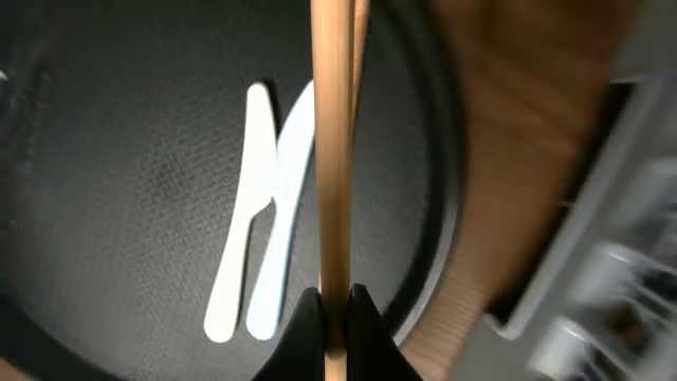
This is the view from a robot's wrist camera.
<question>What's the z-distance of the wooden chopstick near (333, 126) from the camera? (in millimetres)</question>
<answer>73 mm</answer>
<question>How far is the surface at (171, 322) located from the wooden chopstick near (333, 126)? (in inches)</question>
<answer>9.2 in</answer>
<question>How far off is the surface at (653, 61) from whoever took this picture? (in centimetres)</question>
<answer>16.4 cm</answer>
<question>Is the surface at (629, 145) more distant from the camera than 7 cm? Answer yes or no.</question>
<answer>Yes</answer>
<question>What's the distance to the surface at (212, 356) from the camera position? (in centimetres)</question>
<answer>24.6 cm</answer>
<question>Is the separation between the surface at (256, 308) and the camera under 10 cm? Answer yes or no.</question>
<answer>No</answer>
